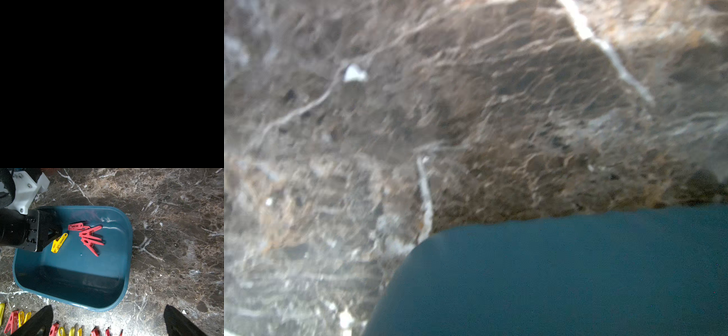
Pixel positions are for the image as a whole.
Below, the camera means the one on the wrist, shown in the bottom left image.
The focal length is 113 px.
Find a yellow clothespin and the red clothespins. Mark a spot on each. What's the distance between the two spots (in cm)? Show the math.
Yellow clothespin: pixel (58, 243), depth ~ 27.5 cm
Red clothespins: pixel (90, 237), depth ~ 25.7 cm
Offset in the image plane ~ 8.1 cm
Depth offset = 27.5 - 25.7 = 1.8 cm
Straight-line distance = sqrt(offset in the image plane**2 + depth offset**2) = sqrt(8.1**2 + 1.8**2) = 8.3 cm
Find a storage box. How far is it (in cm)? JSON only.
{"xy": [70, 268], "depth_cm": 27.2}
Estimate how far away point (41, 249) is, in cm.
20.7
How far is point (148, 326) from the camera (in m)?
0.214
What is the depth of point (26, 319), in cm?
27.6
